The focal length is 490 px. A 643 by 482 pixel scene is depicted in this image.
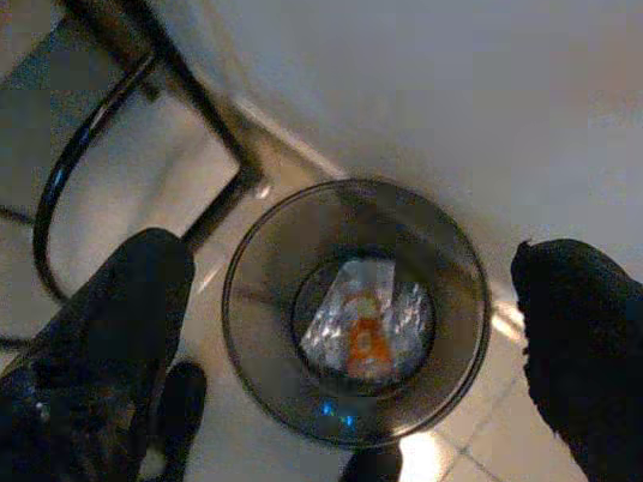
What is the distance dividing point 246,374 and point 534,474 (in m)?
0.373

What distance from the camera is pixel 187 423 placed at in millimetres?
663

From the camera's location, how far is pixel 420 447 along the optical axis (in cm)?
62.2

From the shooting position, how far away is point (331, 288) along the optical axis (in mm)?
634

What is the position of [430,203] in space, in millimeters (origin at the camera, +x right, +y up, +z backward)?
(97, 34, -437)

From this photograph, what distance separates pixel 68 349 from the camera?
0.212 ft

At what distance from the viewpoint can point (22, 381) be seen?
0.060m

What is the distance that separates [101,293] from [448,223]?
0.397 metres

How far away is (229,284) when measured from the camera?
0.513m

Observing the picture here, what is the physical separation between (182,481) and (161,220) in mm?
352

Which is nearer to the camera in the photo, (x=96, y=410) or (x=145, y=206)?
(x=96, y=410)

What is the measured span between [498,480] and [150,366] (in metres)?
0.643

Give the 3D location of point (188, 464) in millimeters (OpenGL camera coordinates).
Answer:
(-177, -298, -660)

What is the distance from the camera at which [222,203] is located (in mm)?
695

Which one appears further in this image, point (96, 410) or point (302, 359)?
point (302, 359)

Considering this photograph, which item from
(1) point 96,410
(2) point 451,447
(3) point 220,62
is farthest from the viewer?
(2) point 451,447

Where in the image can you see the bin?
(250, 338)

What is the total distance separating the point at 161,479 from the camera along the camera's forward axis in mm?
655
